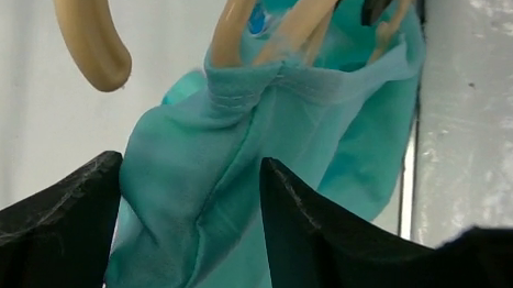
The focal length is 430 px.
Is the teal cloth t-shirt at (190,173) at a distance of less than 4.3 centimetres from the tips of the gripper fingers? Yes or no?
Yes.
